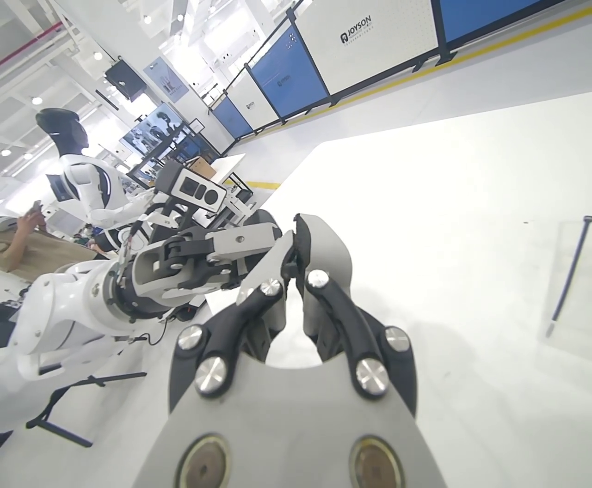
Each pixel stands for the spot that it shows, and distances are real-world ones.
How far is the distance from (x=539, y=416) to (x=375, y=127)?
6.746 feet

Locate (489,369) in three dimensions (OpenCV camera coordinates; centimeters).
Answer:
(15.8, 11.4, 17.4)

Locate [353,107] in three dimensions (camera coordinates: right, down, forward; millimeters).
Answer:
(604, -1420, 2362)

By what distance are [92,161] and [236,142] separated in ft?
14.114

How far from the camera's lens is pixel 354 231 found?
360mm

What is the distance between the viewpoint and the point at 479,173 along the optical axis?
0.292 meters

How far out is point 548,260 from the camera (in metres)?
0.195

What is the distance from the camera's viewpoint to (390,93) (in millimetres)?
2054

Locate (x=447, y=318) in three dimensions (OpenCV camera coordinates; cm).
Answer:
(15.0, 8.7, 21.2)

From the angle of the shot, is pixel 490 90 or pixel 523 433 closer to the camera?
pixel 523 433

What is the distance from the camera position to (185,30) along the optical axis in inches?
168.46

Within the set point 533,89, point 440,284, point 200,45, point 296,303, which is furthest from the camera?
point 200,45

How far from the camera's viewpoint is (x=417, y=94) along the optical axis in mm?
1748

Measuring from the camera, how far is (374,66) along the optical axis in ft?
7.236

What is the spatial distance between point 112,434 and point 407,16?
4.126 m

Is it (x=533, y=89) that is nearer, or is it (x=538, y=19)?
(x=533, y=89)

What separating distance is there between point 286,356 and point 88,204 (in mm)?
1551

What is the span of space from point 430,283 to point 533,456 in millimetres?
140

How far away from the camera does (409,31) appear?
1.830 metres

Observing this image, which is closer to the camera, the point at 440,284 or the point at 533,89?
the point at 440,284

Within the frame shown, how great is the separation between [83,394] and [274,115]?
458.2 cm

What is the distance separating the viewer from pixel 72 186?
4.003 ft

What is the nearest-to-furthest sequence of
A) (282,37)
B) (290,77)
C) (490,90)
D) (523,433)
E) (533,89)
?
(523,433), (533,89), (490,90), (282,37), (290,77)
